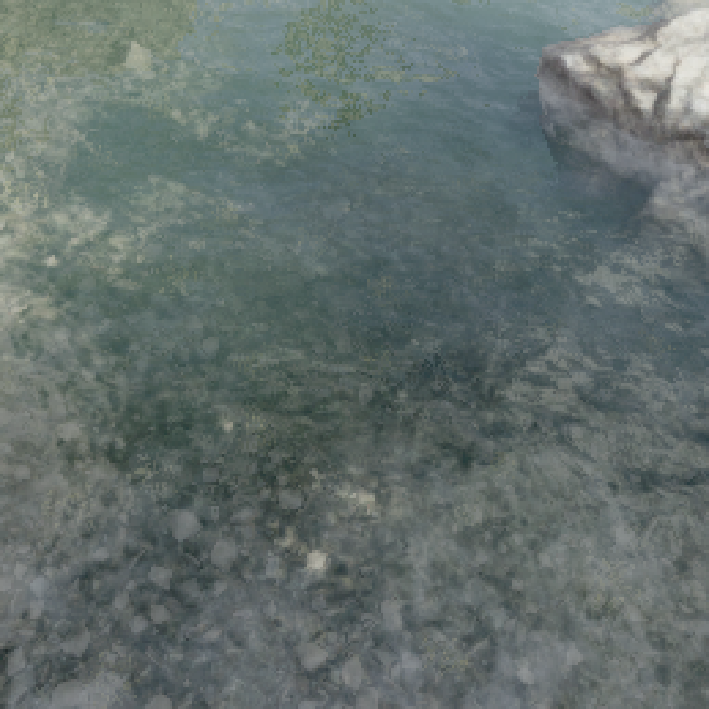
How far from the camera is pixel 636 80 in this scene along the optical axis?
10416 millimetres

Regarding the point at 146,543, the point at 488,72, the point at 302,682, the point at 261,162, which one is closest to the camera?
the point at 302,682

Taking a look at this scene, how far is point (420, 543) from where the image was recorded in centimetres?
768

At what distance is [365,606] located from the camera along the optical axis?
286 inches

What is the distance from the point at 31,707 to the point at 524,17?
38.8 ft

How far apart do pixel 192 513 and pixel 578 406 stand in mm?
3867

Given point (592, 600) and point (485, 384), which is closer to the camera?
point (592, 600)

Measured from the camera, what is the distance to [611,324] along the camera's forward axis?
32.0ft

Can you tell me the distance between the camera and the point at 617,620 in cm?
746

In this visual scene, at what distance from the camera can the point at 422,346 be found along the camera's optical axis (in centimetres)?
909

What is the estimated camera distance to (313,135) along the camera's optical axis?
1097 cm

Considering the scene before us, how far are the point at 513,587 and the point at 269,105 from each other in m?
6.75

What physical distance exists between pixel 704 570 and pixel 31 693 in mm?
5436

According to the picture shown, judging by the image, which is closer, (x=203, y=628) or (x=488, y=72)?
(x=203, y=628)

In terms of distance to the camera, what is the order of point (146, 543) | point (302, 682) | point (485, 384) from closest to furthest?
point (302, 682)
point (146, 543)
point (485, 384)

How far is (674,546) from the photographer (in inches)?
314

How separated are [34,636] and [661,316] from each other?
277 inches

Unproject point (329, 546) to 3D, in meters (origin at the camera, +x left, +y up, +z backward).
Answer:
(0.19, -1.50, -7.54)

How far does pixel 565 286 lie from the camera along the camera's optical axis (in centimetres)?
1002

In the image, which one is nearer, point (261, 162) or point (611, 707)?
point (611, 707)

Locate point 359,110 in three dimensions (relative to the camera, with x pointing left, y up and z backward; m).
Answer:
(-0.08, 3.33, -11.45)

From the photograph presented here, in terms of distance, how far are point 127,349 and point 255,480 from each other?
71.6 inches

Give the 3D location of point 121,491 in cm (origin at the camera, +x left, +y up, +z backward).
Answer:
(190, -106, -758)
